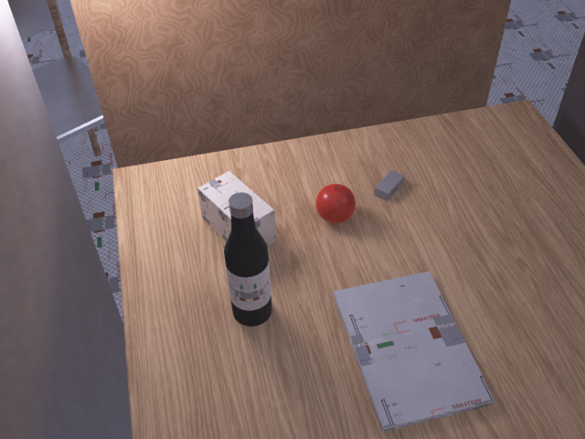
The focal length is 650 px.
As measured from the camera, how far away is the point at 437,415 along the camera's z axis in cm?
84.8

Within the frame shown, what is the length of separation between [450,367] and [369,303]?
151 mm

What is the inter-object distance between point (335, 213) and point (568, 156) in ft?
1.583

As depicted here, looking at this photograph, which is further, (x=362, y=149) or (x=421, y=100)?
(x=421, y=100)

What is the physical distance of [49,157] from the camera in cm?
105.4

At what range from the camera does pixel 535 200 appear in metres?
1.128

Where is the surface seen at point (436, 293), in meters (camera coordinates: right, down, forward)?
(0.219, 0.112, 0.979)

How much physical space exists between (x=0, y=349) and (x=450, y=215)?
74.2cm

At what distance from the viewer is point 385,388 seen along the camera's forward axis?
34.23 inches

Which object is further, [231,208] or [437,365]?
[437,365]

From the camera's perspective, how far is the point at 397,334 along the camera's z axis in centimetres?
92.9

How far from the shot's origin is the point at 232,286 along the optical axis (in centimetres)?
90.2

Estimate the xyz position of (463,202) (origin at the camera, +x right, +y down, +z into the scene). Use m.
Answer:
(0.300, -0.030, 1.128)

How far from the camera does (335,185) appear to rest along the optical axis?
3.475 ft

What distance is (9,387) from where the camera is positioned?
64.5cm

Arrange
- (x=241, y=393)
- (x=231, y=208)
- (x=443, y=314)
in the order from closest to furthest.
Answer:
(x=231, y=208) < (x=241, y=393) < (x=443, y=314)

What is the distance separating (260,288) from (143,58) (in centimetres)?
58.7
